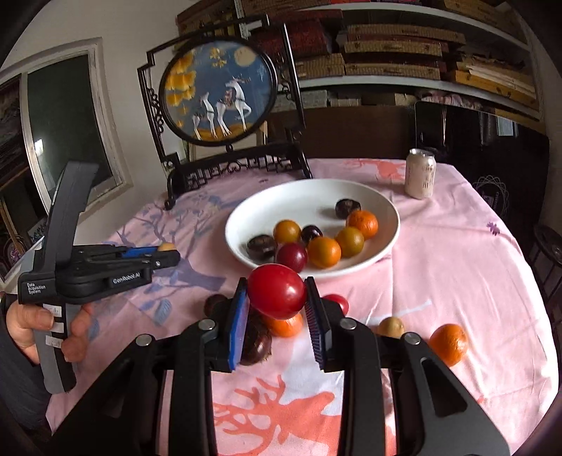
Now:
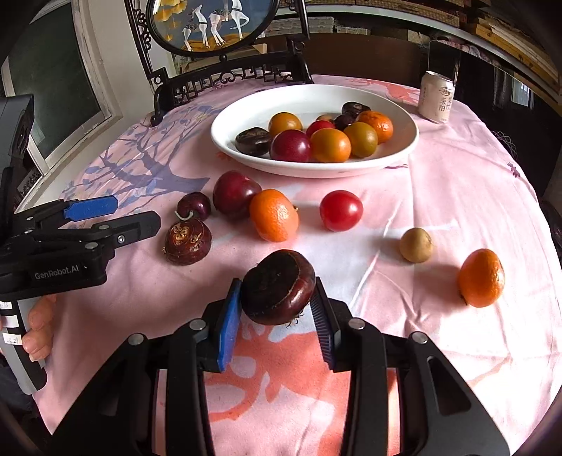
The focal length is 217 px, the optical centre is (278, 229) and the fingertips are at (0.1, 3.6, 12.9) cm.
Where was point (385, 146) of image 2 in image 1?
[372, 241]
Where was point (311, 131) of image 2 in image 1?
[308, 236]
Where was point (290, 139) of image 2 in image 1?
[290, 254]
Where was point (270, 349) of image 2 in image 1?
[281, 409]
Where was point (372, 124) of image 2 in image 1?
[359, 227]
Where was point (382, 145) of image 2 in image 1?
[369, 240]
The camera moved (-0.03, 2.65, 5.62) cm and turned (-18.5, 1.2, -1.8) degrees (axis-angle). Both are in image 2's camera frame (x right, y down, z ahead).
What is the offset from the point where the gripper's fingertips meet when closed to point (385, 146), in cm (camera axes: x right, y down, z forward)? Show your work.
Match in image 1: (372, 241)
Lens distortion: too large to triangulate
Depth ≈ 21.2 cm
Right of the camera ≈ 12.2 cm
Down from the camera ≈ -9.5 cm
Offset = (right, down, depth) − fingertips = (12.2, -9.5, 21.2) − (0.1, 3.6, 12.9) = (12.1, -13.1, 8.3) cm
Between the fingers? no
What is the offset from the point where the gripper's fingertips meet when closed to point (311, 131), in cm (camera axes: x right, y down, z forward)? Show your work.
Match in image 1: (308, 236)
Lens distortion: too large to triangulate
Depth ≈ 21.1 cm
Right of the camera ≈ 3.5 cm
Down from the camera ≈ -10.4 cm
Offset = (right, down, depth) − fingertips = (3.5, -10.4, 21.1) − (0.1, 3.6, 12.9) = (3.4, -14.0, 8.2) cm
Between the fingers? no
